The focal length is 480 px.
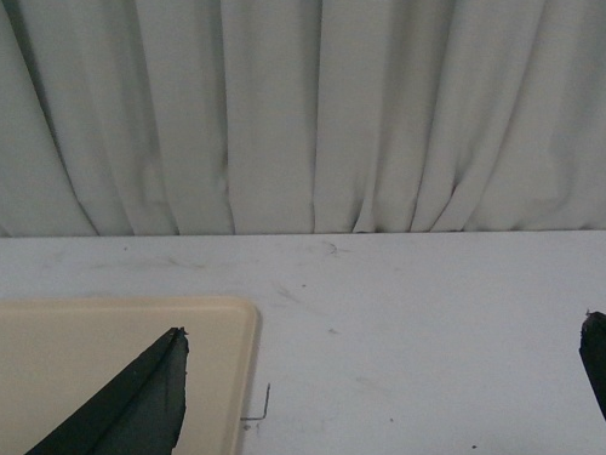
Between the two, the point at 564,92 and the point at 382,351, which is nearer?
the point at 382,351

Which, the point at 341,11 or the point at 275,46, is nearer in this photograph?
the point at 341,11

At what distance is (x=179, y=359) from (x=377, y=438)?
33.1 centimetres

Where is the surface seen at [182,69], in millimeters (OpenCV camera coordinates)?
(-122, -160, 492)

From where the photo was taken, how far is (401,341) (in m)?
0.475

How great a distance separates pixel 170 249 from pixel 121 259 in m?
0.059

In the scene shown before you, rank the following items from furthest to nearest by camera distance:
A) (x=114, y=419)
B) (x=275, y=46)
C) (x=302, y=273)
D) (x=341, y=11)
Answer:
(x=302, y=273), (x=275, y=46), (x=341, y=11), (x=114, y=419)

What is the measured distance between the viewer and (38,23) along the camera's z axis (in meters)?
0.492

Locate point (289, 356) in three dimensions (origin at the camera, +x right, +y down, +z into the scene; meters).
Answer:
(-0.013, 0.123, 0.464)

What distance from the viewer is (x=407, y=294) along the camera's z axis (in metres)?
0.536

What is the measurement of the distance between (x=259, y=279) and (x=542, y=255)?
351mm

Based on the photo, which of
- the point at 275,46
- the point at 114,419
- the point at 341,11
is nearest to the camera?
the point at 114,419

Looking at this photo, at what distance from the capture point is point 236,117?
524 mm

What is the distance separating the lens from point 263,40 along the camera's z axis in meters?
0.480

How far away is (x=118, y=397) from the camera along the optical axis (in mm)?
79

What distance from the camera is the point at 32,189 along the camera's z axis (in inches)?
23.69

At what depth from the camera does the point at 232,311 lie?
51.6cm

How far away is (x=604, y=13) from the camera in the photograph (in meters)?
0.468

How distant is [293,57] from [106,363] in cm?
35.0

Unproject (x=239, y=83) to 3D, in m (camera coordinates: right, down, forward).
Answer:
(-0.065, -0.149, 0.498)

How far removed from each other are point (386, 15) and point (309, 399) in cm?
36.0

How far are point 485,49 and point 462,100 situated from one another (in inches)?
2.21

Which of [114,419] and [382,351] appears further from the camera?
[382,351]
